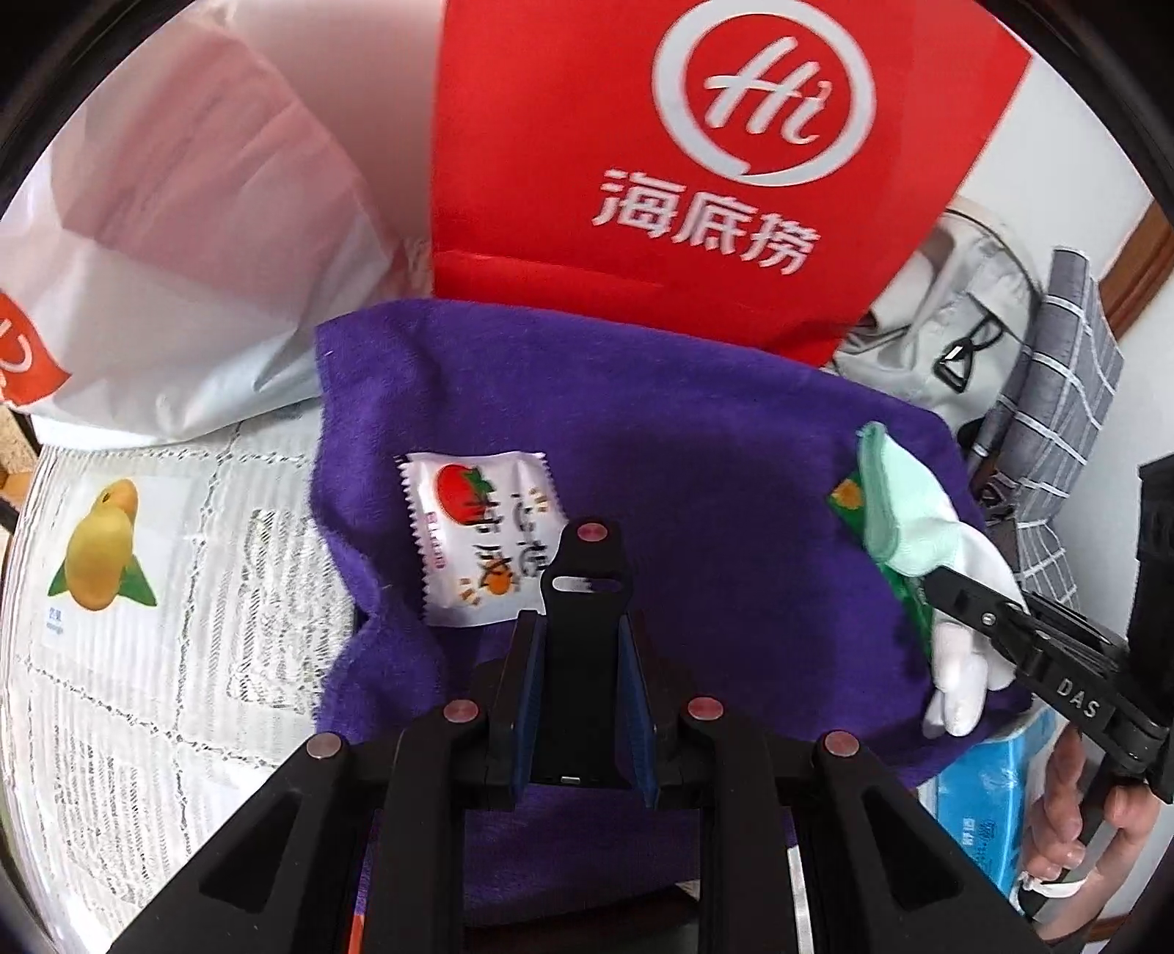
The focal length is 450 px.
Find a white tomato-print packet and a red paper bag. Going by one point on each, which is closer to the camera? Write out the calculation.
White tomato-print packet: at (478, 535), depth ≈ 14.8 cm
Red paper bag: at (588, 147), depth ≈ 12.3 cm
Comparison: 12.3 < 14.8
Answer: red paper bag
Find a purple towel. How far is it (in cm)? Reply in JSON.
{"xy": [661, 410], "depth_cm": 20.3}
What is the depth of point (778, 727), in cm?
15.8
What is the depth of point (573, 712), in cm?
10.6
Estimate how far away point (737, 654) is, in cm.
16.8
